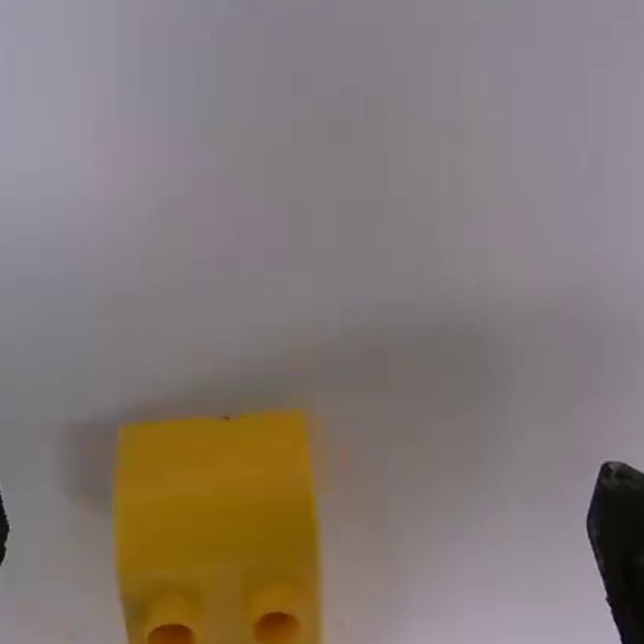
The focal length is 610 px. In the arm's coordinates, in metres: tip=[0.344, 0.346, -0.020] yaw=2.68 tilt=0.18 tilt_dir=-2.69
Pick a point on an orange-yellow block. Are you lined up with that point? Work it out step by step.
Orange-yellow block: pixel (215, 507)
Going straight down, the gripper lands at: (295, 501)
Gap right in the picture ≈ -0.013 m
Gap up in the picture ≈ 0.001 m
Picture right, in the arm's axes = (cos(yaw), sin(yaw)) = (cos(2.68), sin(2.68)) = (-0.895, 0.445)
Picture up, in the arm's axes = (-sin(yaw), cos(yaw)) = (-0.445, -0.895)
Move = gap right × picture right + gap up × picture up = -0.013 × (-0.895, 0.445) + 0.001 × (-0.445, -0.895) = (0.011, -0.007) m
New position = tip + move = (0.344, 0.346) + (0.011, -0.007) = (0.355, 0.339) m
Distance to move = √(0.011² + (-0.007)²) = 0.013 m
Lined up (within 0.02 m)? 0.013 < 0.02, so yes
